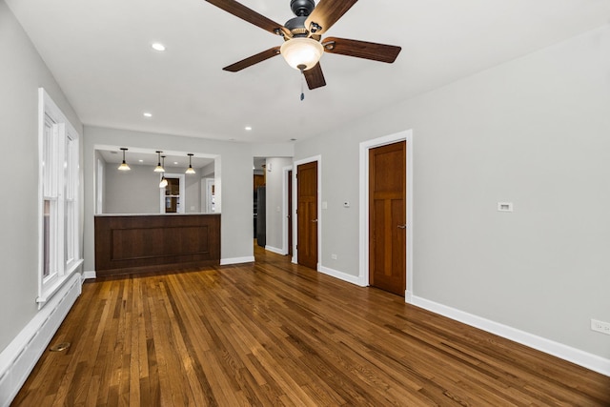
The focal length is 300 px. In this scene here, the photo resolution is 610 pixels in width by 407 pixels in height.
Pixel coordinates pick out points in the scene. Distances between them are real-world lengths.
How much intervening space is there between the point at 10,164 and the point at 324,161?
13.5ft

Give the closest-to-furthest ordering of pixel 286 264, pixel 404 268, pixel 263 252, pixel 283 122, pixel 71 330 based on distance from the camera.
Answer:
pixel 71 330 < pixel 404 268 < pixel 283 122 < pixel 286 264 < pixel 263 252

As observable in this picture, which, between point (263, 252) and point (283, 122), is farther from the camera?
point (263, 252)

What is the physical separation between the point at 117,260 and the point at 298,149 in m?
3.93

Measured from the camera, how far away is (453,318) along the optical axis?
3248mm

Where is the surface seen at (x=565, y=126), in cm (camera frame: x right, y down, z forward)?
(215, -64, 247)

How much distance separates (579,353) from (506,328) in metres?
0.52

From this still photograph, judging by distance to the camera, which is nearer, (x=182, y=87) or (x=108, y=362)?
(x=108, y=362)

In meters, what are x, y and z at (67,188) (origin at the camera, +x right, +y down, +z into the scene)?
(-3.06, -0.20, 3.85)

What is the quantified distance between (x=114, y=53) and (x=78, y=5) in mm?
652

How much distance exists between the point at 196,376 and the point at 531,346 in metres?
2.82

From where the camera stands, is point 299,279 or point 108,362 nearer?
point 108,362

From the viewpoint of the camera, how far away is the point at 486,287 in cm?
299

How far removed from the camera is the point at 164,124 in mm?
4926

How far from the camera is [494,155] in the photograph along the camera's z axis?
116 inches

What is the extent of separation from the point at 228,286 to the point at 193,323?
4.58 feet

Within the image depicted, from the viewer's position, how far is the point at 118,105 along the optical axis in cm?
401

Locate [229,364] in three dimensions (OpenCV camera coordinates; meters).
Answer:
(-0.60, 1.27, 2.35)

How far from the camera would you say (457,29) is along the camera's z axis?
7.43 feet

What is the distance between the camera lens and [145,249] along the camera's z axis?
5.56 meters

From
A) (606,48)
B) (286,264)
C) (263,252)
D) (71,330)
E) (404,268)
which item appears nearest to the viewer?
(606,48)

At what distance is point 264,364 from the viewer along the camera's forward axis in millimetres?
2350

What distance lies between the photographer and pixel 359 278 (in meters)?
4.56
